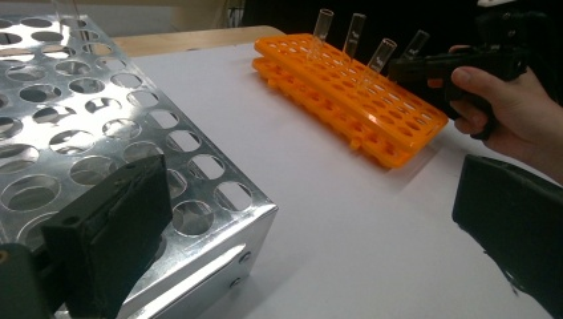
the spot at pixel <165, 267>–the metal rack at pixel <85, 125> distance (centimetres):
9.3
camera proximity the spot at pixel <93, 79> vs the metal rack at pixel <85, 125>:
metal rack at pixel <85, 125>
lens-to-spot at pixel <364, 223> distance (centimetres):
25.3
farther item, the spot at pixel <239, 165> vs the spot at pixel <165, 267>:
spot at pixel <239, 165>
